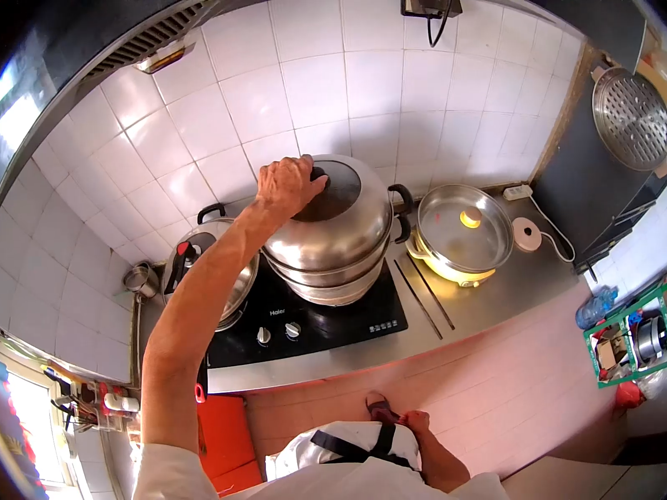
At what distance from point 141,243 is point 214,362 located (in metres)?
0.545

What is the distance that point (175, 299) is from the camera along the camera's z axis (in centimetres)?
26.2

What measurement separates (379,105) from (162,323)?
68.0 centimetres

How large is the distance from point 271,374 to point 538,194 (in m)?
1.419

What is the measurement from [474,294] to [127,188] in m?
1.219

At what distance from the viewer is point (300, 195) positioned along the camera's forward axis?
1.242 feet

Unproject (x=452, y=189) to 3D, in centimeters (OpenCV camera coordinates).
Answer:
(39.7, -20.8, 77.7)

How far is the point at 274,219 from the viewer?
34.5 cm

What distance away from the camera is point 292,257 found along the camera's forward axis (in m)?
0.517

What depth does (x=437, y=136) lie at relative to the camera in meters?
0.727

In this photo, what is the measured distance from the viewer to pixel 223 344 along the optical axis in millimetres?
644

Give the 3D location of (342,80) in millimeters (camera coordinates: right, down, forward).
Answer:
(15, -425, 541)

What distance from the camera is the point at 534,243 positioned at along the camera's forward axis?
0.808 metres

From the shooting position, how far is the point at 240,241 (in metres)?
0.318

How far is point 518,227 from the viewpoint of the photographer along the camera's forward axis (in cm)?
86.1

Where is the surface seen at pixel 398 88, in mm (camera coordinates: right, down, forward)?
(163, -432, 566)
